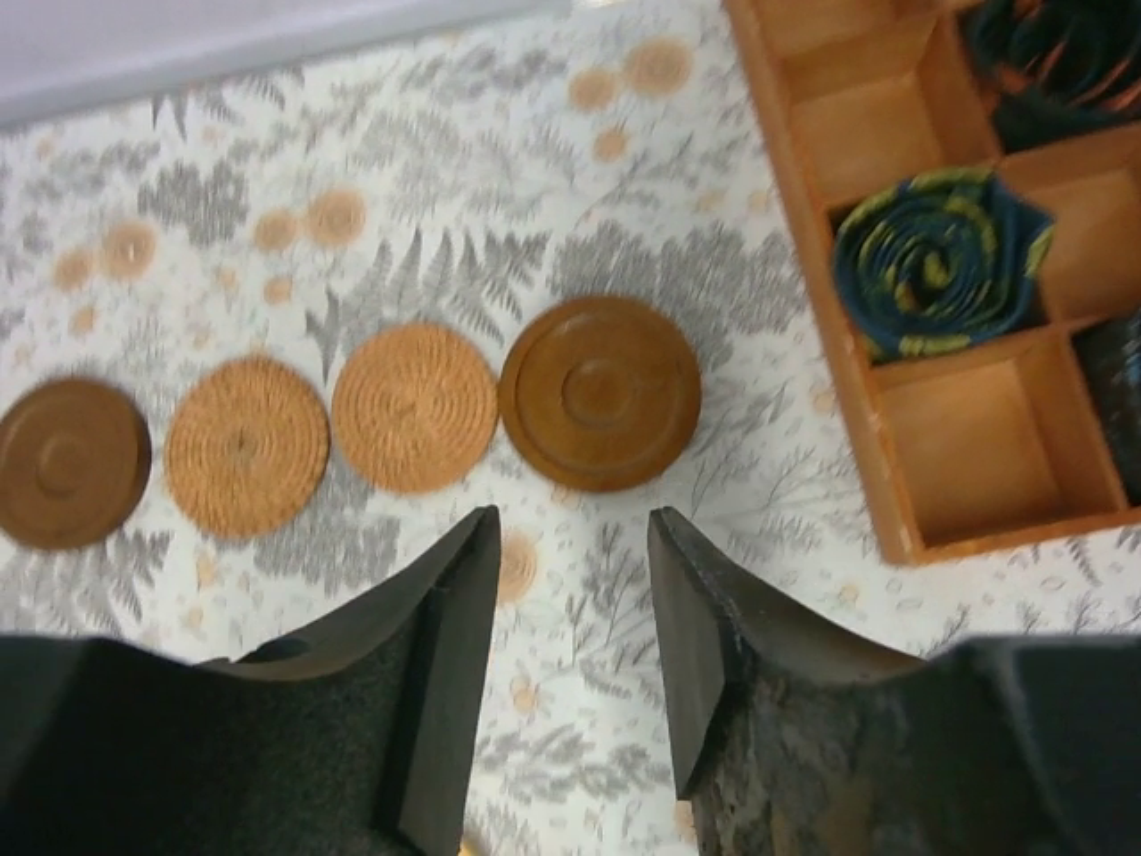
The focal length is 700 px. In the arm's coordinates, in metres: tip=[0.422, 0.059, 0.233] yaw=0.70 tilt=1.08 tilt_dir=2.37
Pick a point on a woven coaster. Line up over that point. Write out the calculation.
Woven coaster: at (414, 396)
Going straight down, the gripper lands at: (651, 554)
Error right in the image ≈ -0.130 m
Error up in the image ≈ 0.087 m
Image right, in the arm's axes = (cos(yaw), sin(yaw)) = (cos(0.70), sin(0.70)) = (0.765, 0.644)
Image up, in the arm's axes = (-sin(yaw), cos(yaw)) = (-0.644, 0.765)
Move = error right * image right + error up * image up = -0.130 * (0.765, 0.644) + 0.087 * (-0.644, 0.765) = (-0.155, -0.017) m
Goal = tip + move = (0.422, 0.059) + (-0.155, -0.017) = (0.267, 0.042) m
Length of the move = sqrt((-0.155)^2 + (-0.017)^2) = 0.156 m
Already lined up (within 0.02 m)? 0.156 >= 0.02, so no
